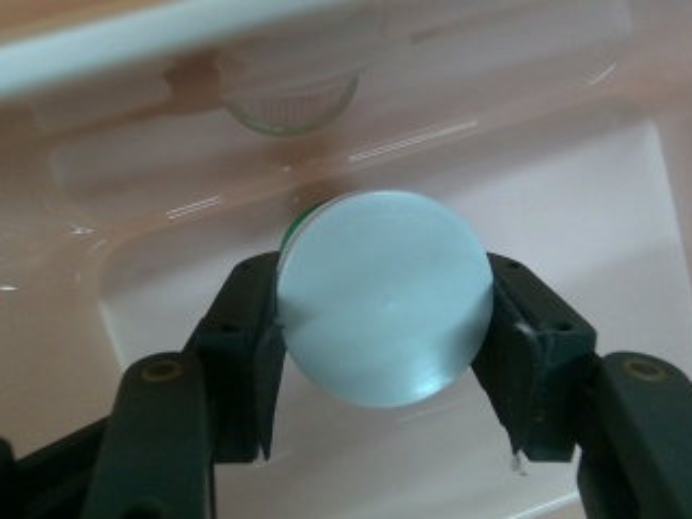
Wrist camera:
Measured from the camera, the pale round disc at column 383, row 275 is 85 millimeters away.
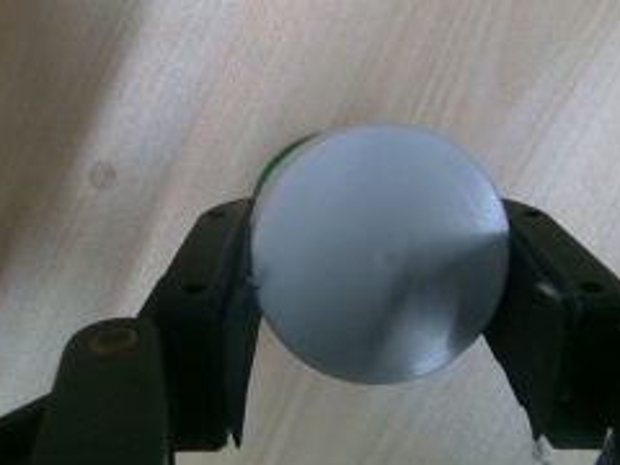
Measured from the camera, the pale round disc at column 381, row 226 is 84 millimeters away.
